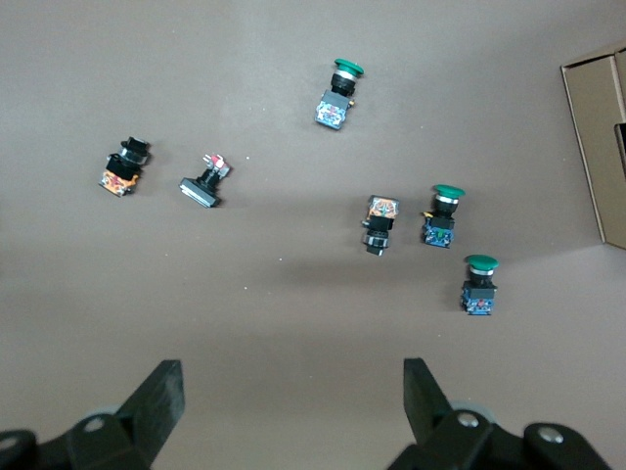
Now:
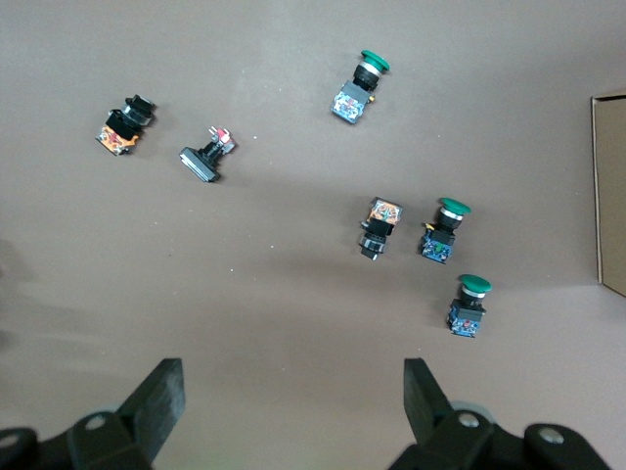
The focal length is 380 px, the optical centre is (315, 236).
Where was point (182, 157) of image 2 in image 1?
[182, 188]
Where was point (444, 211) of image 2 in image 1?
[439, 197]
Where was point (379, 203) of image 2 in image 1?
[375, 200]
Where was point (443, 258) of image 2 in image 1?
[446, 243]
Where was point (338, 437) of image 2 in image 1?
[375, 435]
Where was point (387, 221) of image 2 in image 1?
[387, 216]
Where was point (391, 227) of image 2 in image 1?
[391, 221]
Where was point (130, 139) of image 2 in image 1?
[131, 179]
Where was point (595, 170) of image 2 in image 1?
[577, 134]
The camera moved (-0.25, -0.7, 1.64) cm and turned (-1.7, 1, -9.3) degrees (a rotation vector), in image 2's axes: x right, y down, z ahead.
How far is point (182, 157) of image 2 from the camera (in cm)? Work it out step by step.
Match in image 1: (182, 188)
Lens distortion: small
Without the rotation = (182, 188) rotated by (1.7, -1, 9.3) degrees = (184, 155)
Disparity in x = 184 - 182 = 2 px, too small to triangulate
Depth by eye ≈ 46.4 cm
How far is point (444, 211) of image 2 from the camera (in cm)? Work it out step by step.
Match in image 1: (439, 197)
Lens distortion: small
Without the rotation = (439, 197) rotated by (1.7, -1, 9.3) degrees = (438, 206)
Disparity in x = 438 - 444 = -6 px, too small to triangulate
Depth by eye ≈ 47.1 cm
